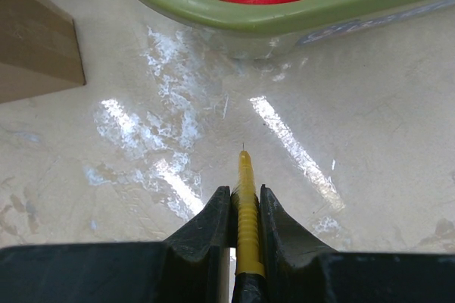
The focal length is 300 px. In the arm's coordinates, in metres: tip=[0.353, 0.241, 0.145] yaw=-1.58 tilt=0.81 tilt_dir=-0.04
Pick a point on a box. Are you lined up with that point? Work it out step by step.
Box: at (41, 64)
Spot straight below the gripper: (245, 193)
Offset right in the image: about -0.146 m
Offset up in the image: about 0.081 m
Image right, in the arm's axes = (cos(yaw), sin(yaw)) = (cos(-1.58), sin(-1.58)) = (-0.009, -1.000)
Image up, in the arm's axes = (-sin(yaw), cos(yaw)) = (1.000, -0.009)
Move = offset right * image right + offset up * image up = -0.146 * (-0.009, -1.000) + 0.081 * (1.000, -0.009) = (0.082, 0.145) m
Target = tip + move = (0.353, 0.241) + (0.082, 0.145) = (0.435, 0.386) m
Distance to move = sqrt(0.082^2 + 0.145^2) = 0.167 m
Lined up (within 0.02 m)? 0.167 >= 0.02, so no
